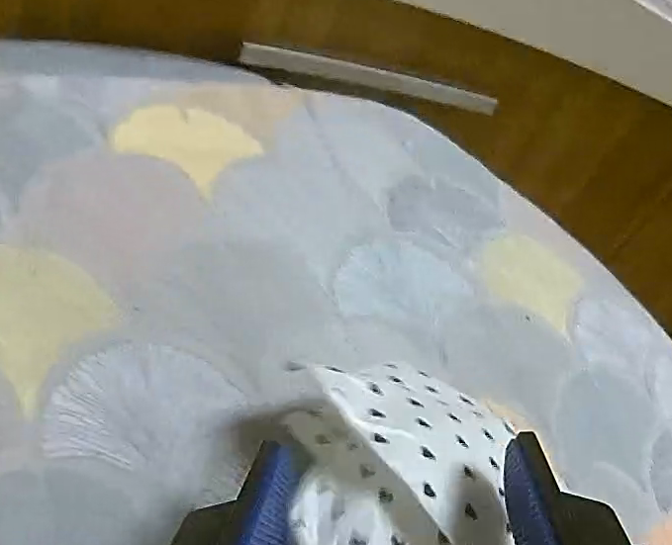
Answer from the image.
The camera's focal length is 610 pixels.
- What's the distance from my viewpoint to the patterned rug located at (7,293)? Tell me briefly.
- Somewhere near 15.4 cm.
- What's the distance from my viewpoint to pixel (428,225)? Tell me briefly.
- Somewhere near 23.8 cm.
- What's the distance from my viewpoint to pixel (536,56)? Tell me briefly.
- Somewhere near 30.7 cm.
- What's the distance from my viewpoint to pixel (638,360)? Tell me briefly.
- Somewhere near 24.3 cm.
